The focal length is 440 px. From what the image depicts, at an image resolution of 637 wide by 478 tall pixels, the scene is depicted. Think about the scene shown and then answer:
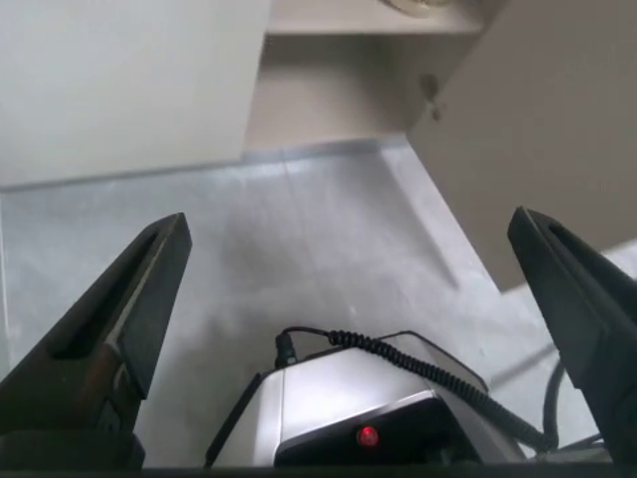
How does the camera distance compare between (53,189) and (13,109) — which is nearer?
(13,109)

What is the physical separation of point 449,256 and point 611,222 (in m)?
0.433

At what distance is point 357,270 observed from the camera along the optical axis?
0.934 m

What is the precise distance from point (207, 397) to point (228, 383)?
1.74 inches

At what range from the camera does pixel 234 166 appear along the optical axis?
927 millimetres

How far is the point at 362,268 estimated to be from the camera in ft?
3.078

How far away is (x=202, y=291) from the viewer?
823 millimetres

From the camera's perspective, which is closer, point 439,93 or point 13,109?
point 13,109

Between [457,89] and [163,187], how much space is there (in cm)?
58.8

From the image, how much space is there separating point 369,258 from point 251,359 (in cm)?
33.3

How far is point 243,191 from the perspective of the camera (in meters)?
0.916

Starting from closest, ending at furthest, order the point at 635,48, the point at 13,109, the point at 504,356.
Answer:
the point at 635,48 < the point at 13,109 < the point at 504,356

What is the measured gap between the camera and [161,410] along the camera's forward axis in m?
0.741

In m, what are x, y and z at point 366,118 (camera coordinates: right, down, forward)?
(0.099, -0.247, 0.892)

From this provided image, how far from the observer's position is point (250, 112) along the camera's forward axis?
0.810 m

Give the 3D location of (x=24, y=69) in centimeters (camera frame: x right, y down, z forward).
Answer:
(-39.0, -22.5, 57.0)

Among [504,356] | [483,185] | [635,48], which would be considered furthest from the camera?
[504,356]

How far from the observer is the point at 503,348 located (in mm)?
975

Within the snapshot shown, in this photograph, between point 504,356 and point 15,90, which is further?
point 504,356

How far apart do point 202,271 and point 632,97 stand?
72.4 cm

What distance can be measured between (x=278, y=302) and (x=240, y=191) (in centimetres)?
24.6

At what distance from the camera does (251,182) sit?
930 mm

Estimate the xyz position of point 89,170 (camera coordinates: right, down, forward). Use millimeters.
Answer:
(-436, -130, 819)
